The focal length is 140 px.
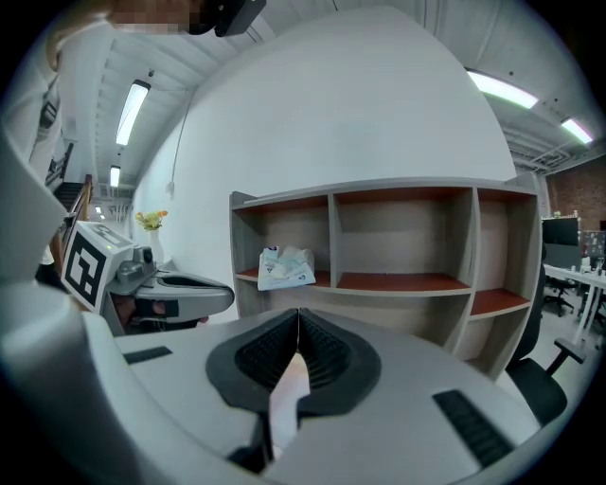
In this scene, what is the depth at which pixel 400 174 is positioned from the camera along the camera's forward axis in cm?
33.4

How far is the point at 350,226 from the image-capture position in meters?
0.400

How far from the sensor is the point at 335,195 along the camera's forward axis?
11.76 inches

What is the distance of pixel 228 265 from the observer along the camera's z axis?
0.633 m

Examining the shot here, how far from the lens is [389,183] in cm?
24.1

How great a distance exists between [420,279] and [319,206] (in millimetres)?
341

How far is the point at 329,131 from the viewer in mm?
405

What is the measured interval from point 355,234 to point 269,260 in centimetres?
24.8

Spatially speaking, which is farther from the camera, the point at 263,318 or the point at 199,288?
the point at 199,288

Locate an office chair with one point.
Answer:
(550, 378)

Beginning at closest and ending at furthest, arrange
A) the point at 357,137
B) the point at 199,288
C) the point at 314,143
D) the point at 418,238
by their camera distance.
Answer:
the point at 199,288, the point at 418,238, the point at 357,137, the point at 314,143

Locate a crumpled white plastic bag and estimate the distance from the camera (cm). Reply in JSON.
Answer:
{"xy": [284, 268], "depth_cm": 34.1}

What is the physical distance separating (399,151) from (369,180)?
0.427ft

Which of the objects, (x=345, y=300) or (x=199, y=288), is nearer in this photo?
(x=199, y=288)

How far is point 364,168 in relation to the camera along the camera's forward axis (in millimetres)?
373

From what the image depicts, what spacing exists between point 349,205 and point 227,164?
0.611 m

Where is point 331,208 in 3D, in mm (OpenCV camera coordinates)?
(61, -66, 289)

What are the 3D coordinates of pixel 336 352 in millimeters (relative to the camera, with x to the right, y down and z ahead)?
(18, 59, 63)

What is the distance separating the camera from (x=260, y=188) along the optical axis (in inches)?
20.77
